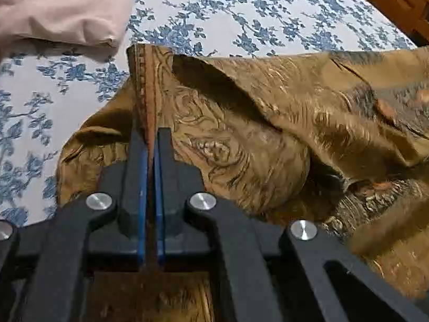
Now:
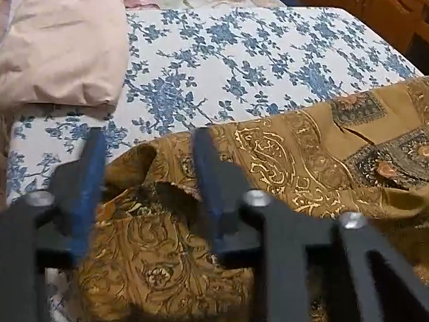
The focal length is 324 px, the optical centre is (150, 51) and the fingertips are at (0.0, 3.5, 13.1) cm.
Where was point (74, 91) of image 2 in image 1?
[73, 27]
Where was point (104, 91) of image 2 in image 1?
[107, 29]
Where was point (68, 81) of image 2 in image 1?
[67, 17]
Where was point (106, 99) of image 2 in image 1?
[108, 37]
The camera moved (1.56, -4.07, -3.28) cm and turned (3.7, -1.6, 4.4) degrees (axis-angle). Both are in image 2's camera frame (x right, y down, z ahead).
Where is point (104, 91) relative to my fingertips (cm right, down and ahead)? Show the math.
Same point in image 1: (107, 29)
Lens distortion: small
Without the rotation = (107, 29) rotated by (-3.7, 1.6, -4.4) degrees = (115, 53)
Disparity in y = 53 - 91 = -38 px
Pixels from centre = 53 - 51 = 2 px
Depth = (focal length * move down - pixels from centre * move ahead) / disparity = (324 * (-4.07) - 2 * (-3.28)) / (-38) = (-1318.68 - (-6.56)) / (-38) = -1312.12 / (-38) = 34.5 cm
Right of the camera = (x - centre x) * depth / focal length = (104 - 150) * 34.5 / 324 = -4.9 cm
Down from the camera = (y - centre y) * depth / focal length = (91 - 51) * 34.5 / 324 = 4.3 cm
Offset = (right, down, depth) - fingertips = (-4.9, 4.3, 34.5) - (0.0, 3.5, 13.1) = (-4.9, 0.8, 21.4) cm
Between the fingers? no
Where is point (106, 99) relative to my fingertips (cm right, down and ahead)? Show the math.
Same point in image 1: (108, 37)
Lens distortion: small
Without the rotation = (108, 37) rotated by (-3.7, 1.6, -4.4) degrees = (117, 61)
Disparity in y = 61 - 99 = -38 px
Pixels from centre = 61 - 51 = 10 px
Depth = (focal length * move down - pixels from centre * move ahead) / disparity = (324 * (-4.07) - 10 * (-3.28)) / (-38) = (-1318.68 - (-32.8)) / (-38) = -1285.88 / (-38) = 33.8 cm
Right of the camera = (x - centre x) * depth / focal length = (106 - 150) * 33.8 / 324 = -4.6 cm
Down from the camera = (y - centre y) * depth / focal length = (99 - 51) * 33.8 / 324 = 5.0 cm
Offset = (right, down, depth) - fingertips = (-4.6, 5.0, 33.8) - (0.0, 3.5, 13.1) = (-4.6, 1.5, 20.7) cm
Between the fingers? no
